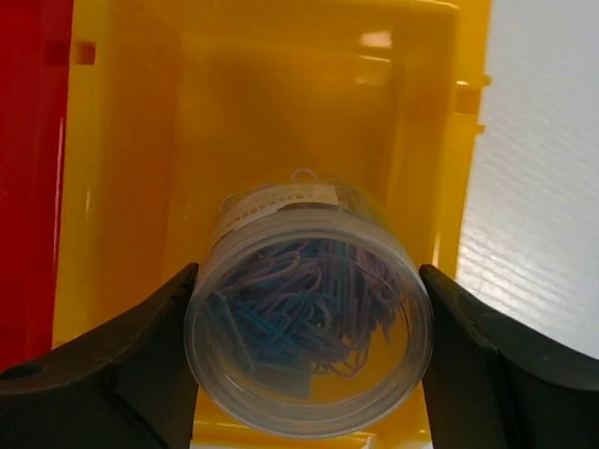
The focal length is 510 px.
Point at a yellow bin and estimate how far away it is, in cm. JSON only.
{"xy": [230, 69], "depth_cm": 21.1}
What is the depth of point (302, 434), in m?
0.122
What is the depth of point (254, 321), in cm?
12.2
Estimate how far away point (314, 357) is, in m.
0.124
